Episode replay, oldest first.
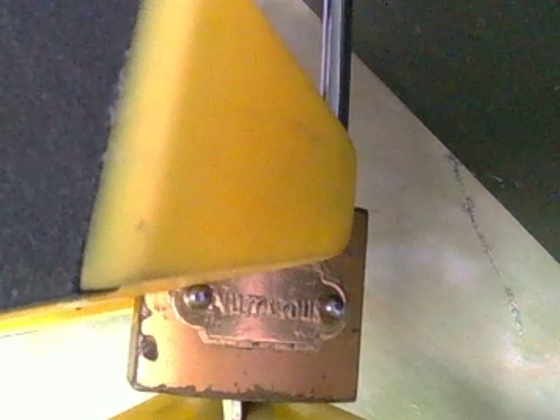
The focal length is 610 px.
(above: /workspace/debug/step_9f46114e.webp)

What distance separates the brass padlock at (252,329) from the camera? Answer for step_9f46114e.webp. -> About 7.2 centimetres
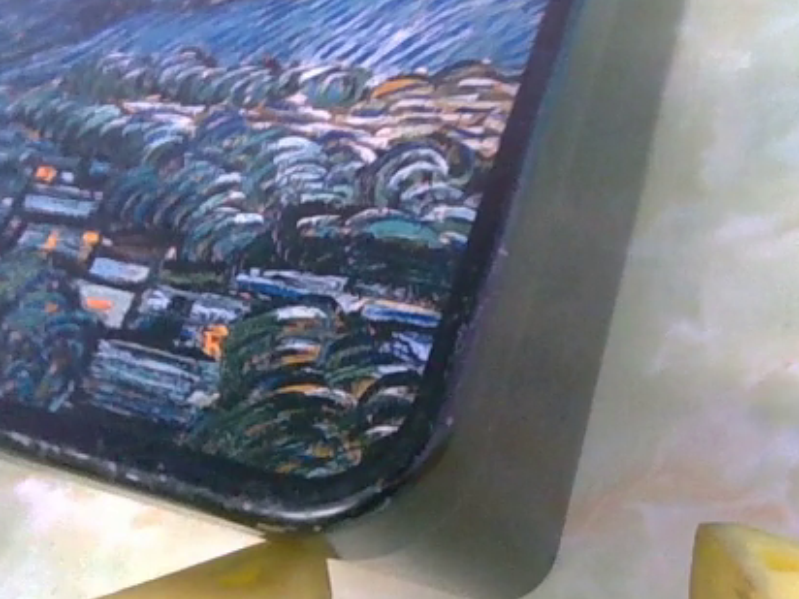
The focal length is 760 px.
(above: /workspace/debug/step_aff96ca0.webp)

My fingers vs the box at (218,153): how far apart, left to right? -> 3.7 centimetres left
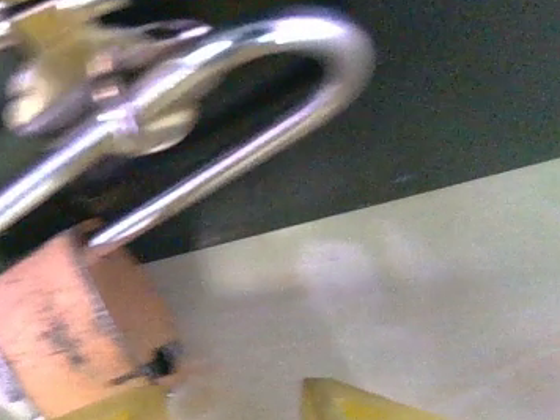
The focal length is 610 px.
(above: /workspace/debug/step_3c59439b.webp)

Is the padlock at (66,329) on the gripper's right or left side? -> Left
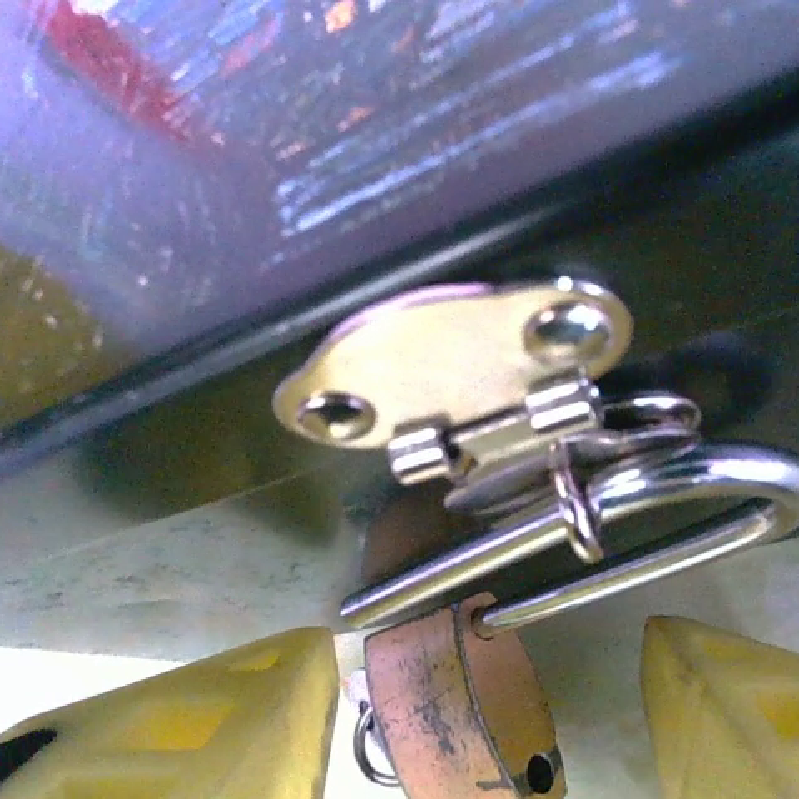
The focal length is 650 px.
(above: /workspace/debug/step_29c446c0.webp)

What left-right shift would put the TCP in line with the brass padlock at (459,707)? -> 0.4 centimetres left
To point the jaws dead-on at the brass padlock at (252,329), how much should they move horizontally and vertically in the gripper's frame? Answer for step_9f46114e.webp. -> 0.2 centimetres right / 2.5 centimetres up
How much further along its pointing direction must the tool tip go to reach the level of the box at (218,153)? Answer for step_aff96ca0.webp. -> About 2.3 centimetres
